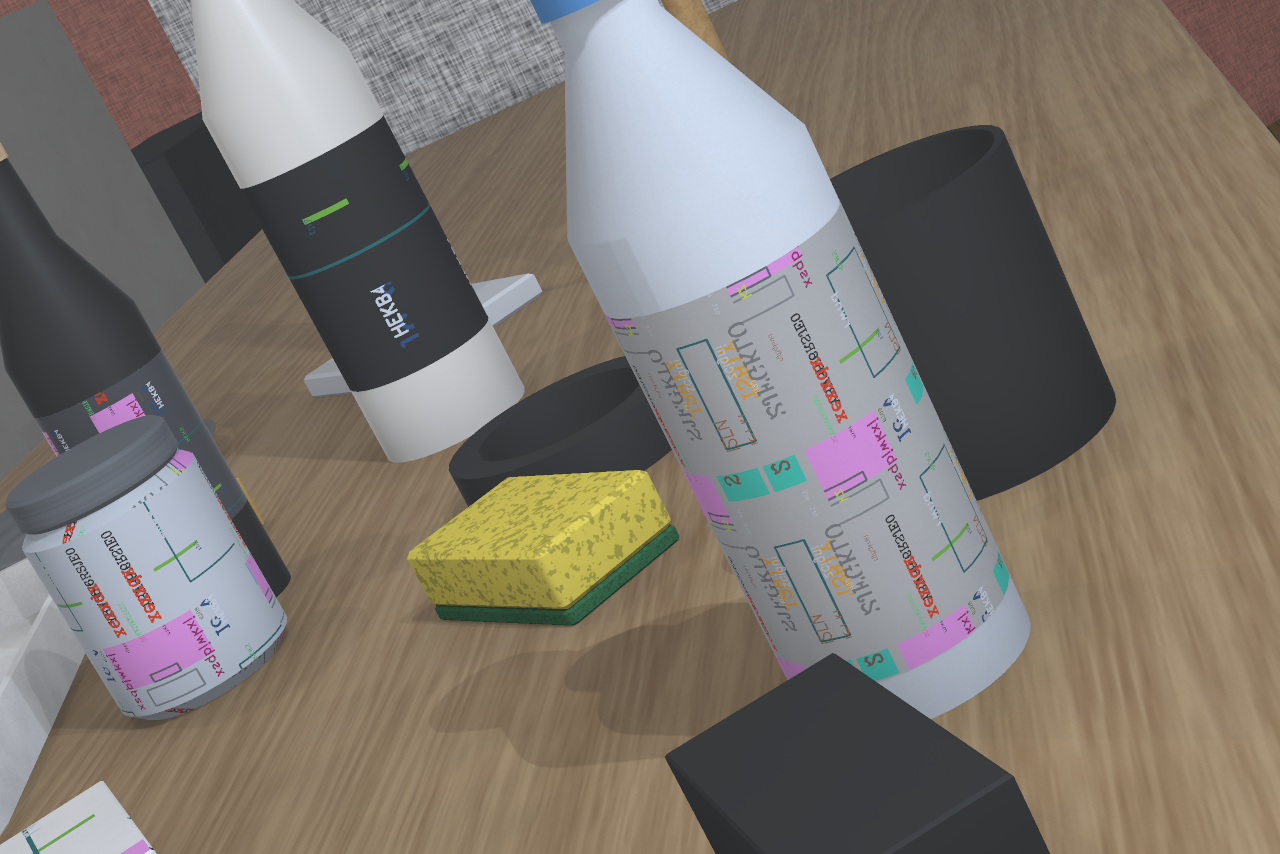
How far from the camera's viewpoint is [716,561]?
685 millimetres

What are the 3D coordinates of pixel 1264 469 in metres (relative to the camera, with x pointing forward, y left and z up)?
(0.562, -0.172, -0.012)

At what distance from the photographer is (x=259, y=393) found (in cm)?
130.6

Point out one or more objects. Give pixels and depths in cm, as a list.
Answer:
- jar [147,569]: 77.3 cm

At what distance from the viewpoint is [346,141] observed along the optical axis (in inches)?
36.90

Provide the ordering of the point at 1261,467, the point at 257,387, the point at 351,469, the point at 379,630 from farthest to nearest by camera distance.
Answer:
the point at 257,387, the point at 351,469, the point at 379,630, the point at 1261,467

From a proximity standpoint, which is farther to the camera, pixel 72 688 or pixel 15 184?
pixel 72 688

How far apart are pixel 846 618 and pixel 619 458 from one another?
298mm

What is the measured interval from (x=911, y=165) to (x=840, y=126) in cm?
56.5

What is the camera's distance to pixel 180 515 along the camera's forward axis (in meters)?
0.78

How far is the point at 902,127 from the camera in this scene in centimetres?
115.4

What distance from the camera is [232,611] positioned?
791 millimetres

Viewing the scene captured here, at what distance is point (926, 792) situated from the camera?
16.27 inches

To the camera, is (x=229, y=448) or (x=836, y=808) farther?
(x=229, y=448)

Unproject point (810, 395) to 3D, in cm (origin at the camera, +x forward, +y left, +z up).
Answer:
(49.4, -4.1, 0.8)

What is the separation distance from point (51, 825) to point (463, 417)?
1.166 feet

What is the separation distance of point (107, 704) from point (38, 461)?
0.64 m

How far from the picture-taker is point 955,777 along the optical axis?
41.3 centimetres
